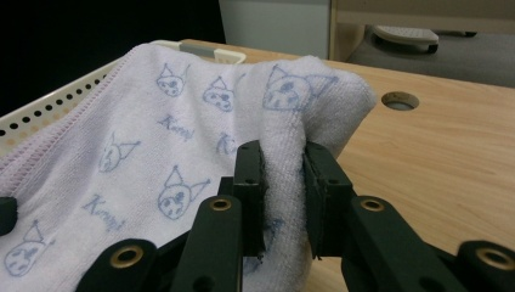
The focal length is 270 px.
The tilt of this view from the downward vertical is 48 deg.
